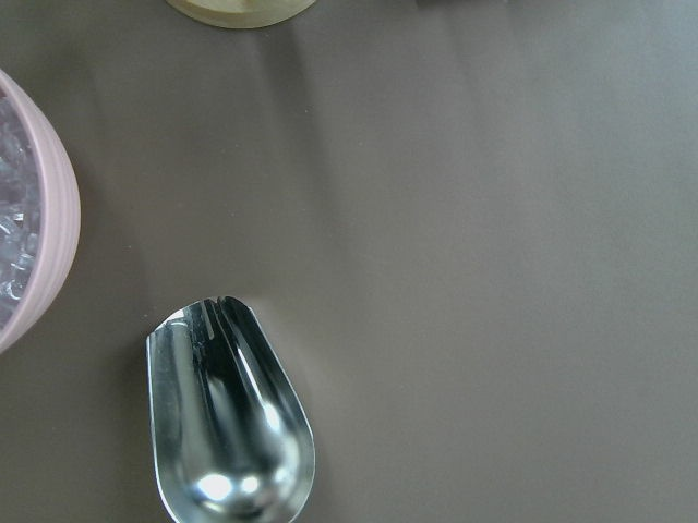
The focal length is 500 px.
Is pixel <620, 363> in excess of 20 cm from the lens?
Yes.
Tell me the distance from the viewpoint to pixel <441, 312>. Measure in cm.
33.8 cm.
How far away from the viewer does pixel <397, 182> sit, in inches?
13.2 in.
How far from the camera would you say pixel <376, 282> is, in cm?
33.8 cm.
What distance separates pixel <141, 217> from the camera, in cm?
33.7 cm.
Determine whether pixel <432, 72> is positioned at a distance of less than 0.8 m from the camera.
Yes.
